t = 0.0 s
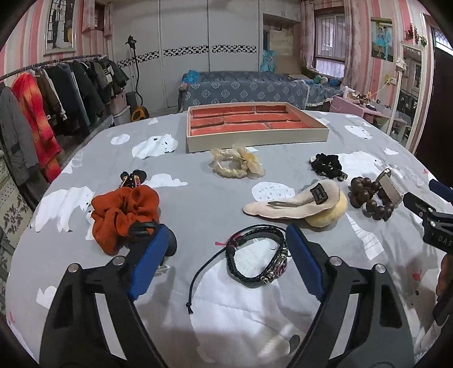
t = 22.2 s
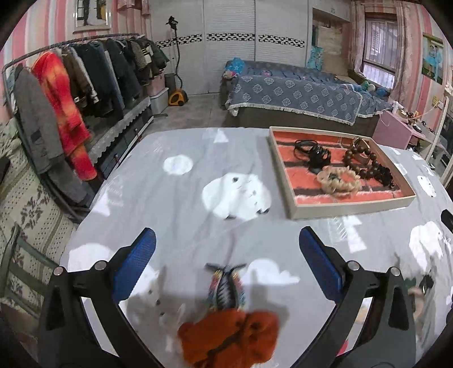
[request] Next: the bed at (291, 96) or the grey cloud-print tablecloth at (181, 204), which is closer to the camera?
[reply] The grey cloud-print tablecloth
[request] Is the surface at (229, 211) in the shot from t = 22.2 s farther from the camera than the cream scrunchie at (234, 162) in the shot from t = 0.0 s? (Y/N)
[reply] N
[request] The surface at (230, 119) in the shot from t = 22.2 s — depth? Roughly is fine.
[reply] Roughly 226 cm
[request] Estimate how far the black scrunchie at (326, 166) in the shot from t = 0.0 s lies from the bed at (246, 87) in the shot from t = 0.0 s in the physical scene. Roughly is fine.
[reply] Roughly 149 cm
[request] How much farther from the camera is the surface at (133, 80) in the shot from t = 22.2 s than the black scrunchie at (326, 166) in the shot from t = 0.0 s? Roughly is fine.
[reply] 101 cm
